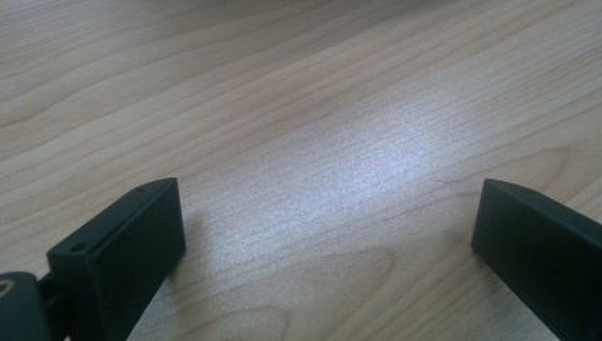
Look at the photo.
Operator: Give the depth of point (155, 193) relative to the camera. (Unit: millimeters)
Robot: 82mm
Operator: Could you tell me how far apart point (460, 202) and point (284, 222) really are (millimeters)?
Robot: 69mm
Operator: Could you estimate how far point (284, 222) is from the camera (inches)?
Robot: 5in
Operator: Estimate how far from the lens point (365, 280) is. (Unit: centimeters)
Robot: 11cm
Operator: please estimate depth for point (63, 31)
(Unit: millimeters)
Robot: 170mm
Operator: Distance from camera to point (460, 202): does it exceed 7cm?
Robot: Yes
